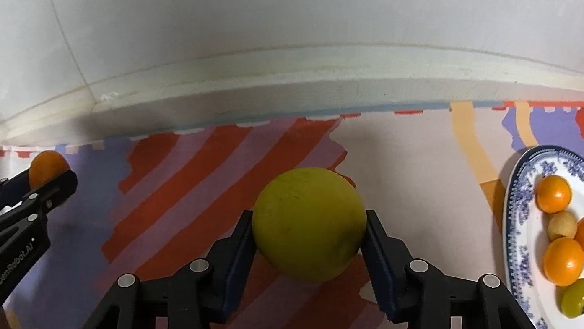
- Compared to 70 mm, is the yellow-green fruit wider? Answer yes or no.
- No
